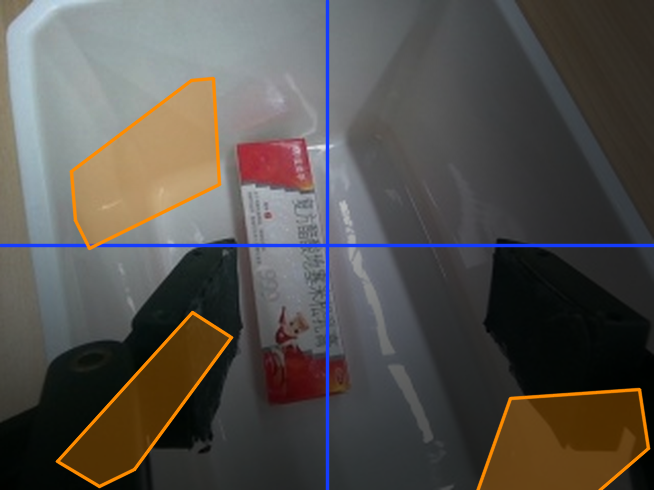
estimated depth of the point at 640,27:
35.3 centimeters
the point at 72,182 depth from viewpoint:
15.5 centimeters
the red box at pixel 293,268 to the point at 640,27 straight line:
34.9 centimeters
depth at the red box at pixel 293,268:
22.9 centimeters
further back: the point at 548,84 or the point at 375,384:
the point at 375,384
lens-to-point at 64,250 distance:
12.9 centimeters
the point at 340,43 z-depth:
21.1 centimeters
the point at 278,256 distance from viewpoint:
23.1 centimeters
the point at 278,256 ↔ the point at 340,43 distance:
10.8 centimeters
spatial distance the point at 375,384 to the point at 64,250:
17.0 centimeters
